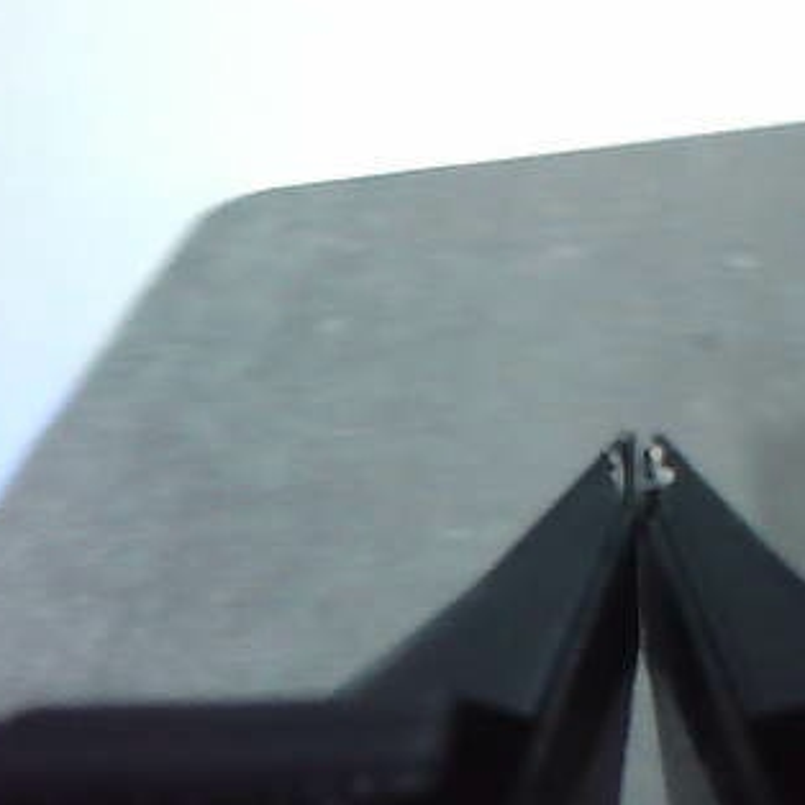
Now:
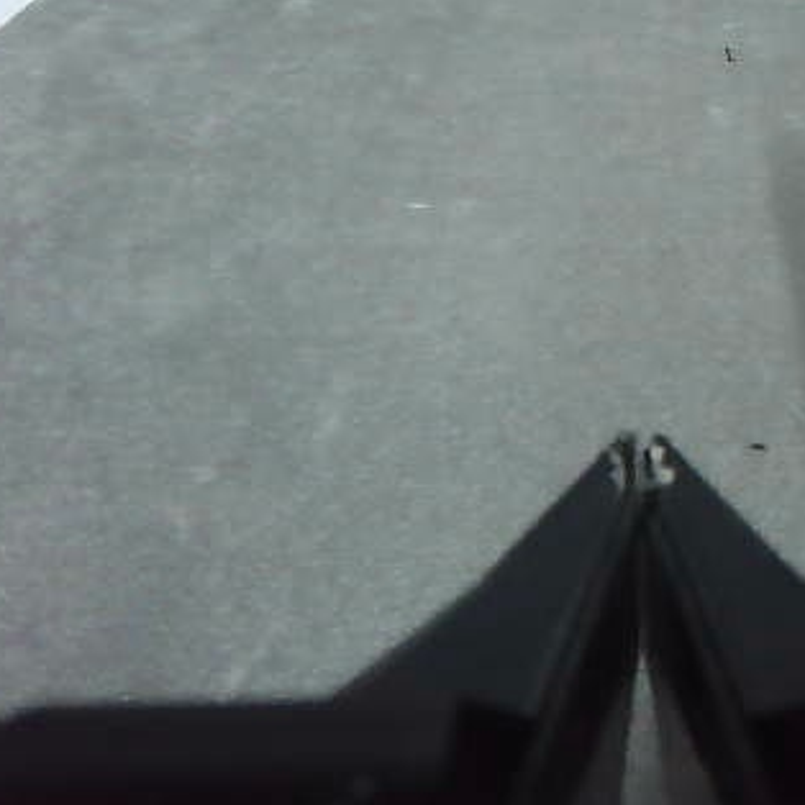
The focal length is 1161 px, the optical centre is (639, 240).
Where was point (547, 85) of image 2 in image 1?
[551, 391]
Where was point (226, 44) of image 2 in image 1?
[277, 376]
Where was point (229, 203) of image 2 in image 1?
[300, 546]
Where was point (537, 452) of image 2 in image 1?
hidden
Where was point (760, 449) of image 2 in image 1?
hidden
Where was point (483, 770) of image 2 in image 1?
on the gripper
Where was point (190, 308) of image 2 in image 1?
[282, 658]
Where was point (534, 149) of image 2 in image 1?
[546, 461]
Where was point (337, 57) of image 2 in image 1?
[371, 379]
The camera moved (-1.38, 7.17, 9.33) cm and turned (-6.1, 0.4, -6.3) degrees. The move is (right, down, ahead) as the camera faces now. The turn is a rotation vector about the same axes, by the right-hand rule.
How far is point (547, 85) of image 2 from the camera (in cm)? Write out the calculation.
In image 1: (551, 391)
Lens distortion: small
With the camera's turn undone = (551, 391) rotated by (6.1, -0.4, 6.3) degrees = (534, 256)
Shift in y = 256 − 85 = 171 px
Pixels from centre = 256 − 240 = 16 px
Depth = (focal length × move down − pixels from centre × move ahead) / shift = (1161 × 7.17 − 16 × 9.33) / 171 = (8324.37 − 149.28) / 171 = 8175.09 / 171 = 47.8 cm
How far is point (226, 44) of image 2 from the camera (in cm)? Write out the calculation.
In image 1: (277, 376)
Lens distortion: small
With the camera's turn undone = (277, 376) rotated by (6.1, -0.4, 6.3) degrees = (264, 211)
Shift in y = 211 − 44 = 167 px
Pixels from centre = 211 − 240 = -29 px
Depth = (focal length × move down − pixels from centre × move ahead) / shift = (1161 × 7.17 − (-29) × 9.33) / 167 = (8324.37 − (-270.57)) / 167 = 8594.94 / 167 = 51.5 cm
